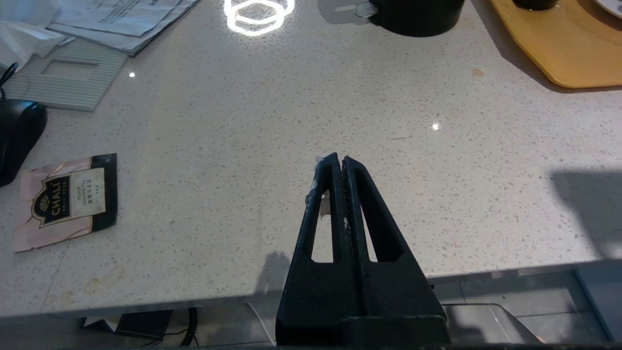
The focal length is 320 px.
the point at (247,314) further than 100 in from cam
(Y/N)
N

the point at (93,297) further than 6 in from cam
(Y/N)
Y

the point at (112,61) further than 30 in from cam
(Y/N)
N

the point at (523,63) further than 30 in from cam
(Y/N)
N

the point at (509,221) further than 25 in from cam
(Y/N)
N

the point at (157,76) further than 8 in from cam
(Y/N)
Y

